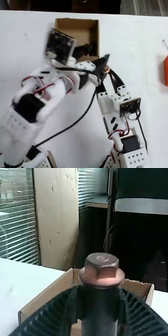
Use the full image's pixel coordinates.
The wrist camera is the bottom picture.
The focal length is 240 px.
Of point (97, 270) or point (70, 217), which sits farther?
point (70, 217)

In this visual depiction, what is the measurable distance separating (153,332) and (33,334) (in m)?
0.047

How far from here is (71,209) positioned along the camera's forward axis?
1500mm

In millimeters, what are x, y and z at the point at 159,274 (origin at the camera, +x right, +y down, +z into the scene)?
(395, 118, 1232)

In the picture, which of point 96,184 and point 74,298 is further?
point 96,184

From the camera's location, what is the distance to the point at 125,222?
859mm

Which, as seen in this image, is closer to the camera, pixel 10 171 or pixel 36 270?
pixel 36 270

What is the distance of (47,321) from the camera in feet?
0.340

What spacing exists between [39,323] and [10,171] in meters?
1.089

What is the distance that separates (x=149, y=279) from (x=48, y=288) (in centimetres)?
97.9

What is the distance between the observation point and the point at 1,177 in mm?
1047

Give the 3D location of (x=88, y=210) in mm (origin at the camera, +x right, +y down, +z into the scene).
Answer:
(32, -301, 1750)

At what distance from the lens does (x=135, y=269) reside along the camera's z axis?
942mm

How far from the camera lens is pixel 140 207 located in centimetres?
79.0

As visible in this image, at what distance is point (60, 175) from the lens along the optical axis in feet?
4.422

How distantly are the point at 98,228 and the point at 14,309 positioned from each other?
1589mm

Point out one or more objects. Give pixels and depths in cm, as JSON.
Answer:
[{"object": "smooth black sleeve", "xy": [98, 316], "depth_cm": 12.7}]

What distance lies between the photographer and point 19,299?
1.448ft
